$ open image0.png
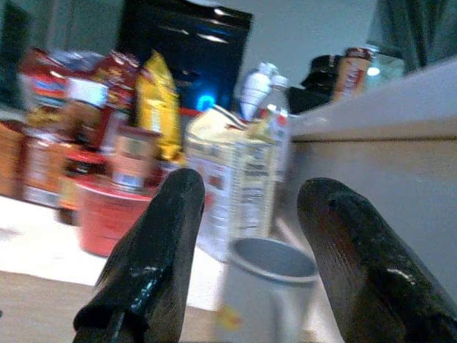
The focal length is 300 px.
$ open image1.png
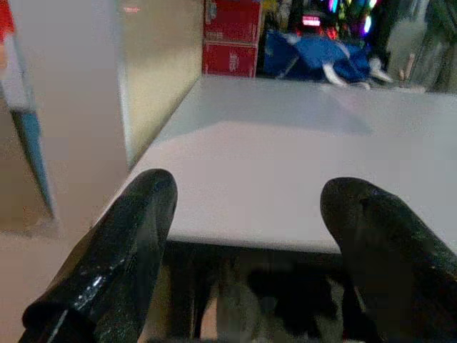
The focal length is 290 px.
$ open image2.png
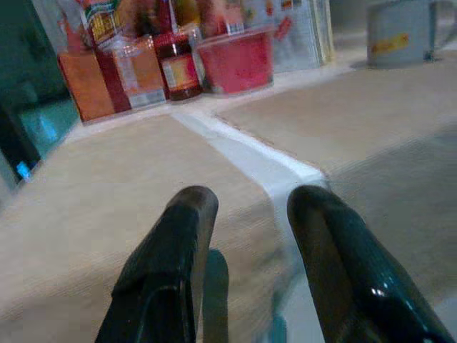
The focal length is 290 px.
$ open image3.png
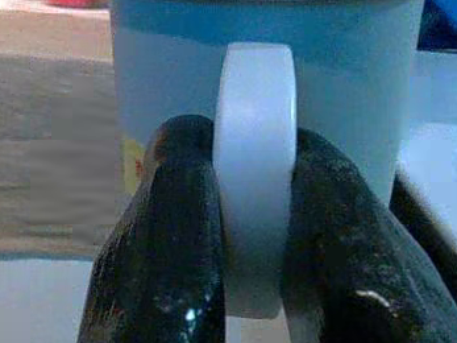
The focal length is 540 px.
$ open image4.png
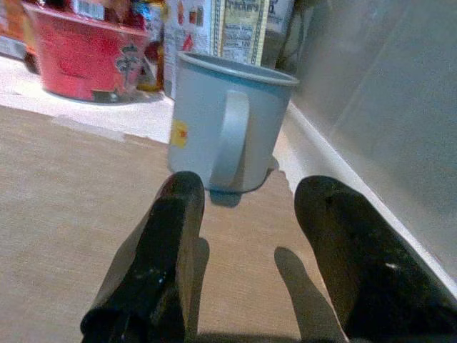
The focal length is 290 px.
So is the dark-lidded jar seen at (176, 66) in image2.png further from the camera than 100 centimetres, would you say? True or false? false
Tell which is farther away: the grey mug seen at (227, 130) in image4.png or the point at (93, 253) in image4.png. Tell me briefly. I'd go with the grey mug seen at (227, 130) in image4.png.
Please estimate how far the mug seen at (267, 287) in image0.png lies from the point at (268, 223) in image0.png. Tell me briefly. approx 22.2 centimetres
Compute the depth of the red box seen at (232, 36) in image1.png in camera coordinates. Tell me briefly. Its depth is about 79.7 centimetres.
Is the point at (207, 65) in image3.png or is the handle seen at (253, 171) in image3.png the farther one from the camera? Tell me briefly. Looks like the point at (207, 65) in image3.png.
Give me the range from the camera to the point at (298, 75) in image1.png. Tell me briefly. Depth: 91.9 centimetres.
